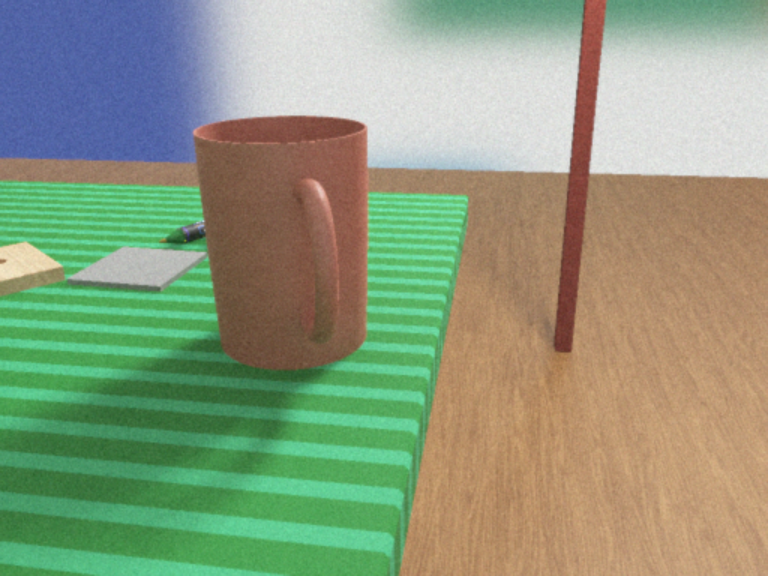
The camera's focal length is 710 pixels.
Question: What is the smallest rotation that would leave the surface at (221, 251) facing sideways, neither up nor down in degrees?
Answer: 2°

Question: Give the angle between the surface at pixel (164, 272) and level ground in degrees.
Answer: 1°

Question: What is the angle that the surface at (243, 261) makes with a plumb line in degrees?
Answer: 1°

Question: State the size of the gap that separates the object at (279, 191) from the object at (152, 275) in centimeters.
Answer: 7.1 cm

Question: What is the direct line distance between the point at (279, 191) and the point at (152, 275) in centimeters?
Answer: 18.1 cm

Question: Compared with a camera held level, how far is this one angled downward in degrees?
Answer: 22°

